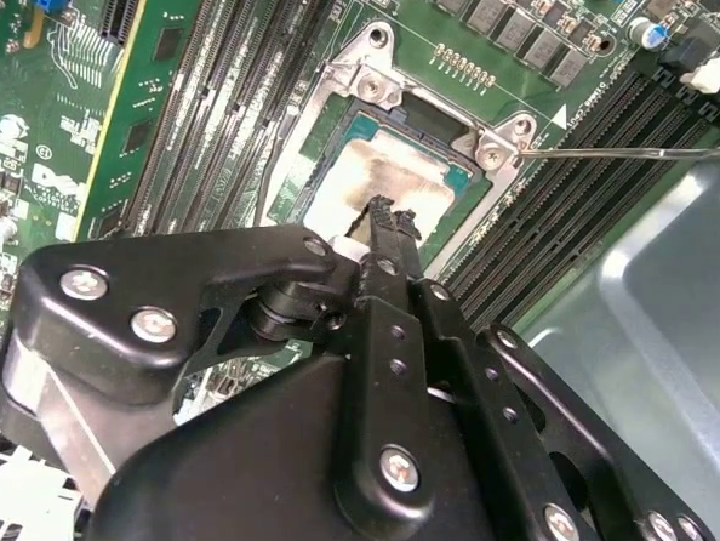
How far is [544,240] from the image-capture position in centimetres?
18.5

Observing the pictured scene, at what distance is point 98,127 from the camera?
0.517ft

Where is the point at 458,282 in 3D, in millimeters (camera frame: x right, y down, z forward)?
(40, 5, 196)

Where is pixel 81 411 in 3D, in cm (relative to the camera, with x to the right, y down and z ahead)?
(-3.6, 1.9, 6.2)

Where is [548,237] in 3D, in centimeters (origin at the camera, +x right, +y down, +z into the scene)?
(7.2, -1.3, 18.4)

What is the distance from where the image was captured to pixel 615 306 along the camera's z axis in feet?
0.590

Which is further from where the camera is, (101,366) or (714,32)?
(714,32)

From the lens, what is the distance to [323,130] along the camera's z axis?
158mm

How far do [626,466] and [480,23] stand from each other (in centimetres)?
12.0

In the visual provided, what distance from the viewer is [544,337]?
0.205m

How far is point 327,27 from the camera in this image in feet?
0.460

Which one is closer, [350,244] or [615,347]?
[350,244]

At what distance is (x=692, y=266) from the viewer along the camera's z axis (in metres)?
0.162

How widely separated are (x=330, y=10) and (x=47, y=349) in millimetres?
118

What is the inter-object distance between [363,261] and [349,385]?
55 millimetres

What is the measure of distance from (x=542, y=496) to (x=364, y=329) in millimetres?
39

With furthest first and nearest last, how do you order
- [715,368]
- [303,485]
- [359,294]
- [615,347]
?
[615,347]
[715,368]
[359,294]
[303,485]

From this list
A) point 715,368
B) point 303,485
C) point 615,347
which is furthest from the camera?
point 615,347

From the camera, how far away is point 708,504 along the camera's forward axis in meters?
0.128

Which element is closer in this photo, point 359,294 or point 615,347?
point 359,294

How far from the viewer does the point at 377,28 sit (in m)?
0.141

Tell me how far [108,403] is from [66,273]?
20mm
